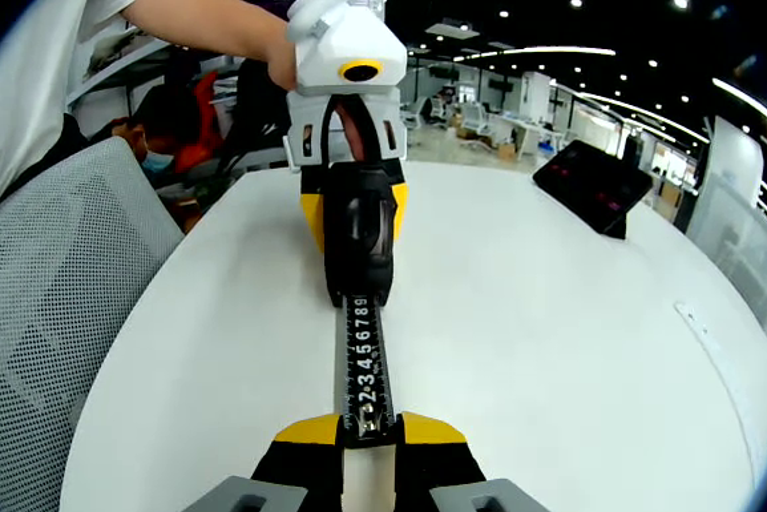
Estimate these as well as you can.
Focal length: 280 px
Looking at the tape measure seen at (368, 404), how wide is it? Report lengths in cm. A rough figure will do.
2 centimeters
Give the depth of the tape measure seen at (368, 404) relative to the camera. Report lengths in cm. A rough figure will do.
12 centimeters
